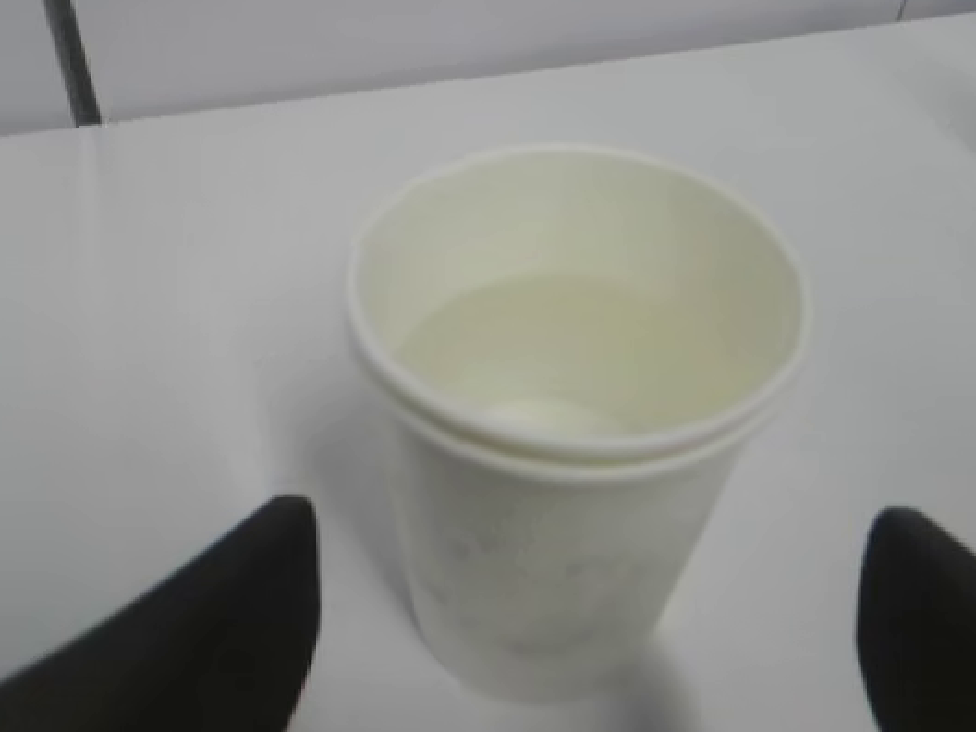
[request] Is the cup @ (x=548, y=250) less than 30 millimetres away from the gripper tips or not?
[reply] no
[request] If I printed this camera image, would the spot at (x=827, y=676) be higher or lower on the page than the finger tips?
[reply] lower
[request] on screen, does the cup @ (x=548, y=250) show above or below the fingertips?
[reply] above
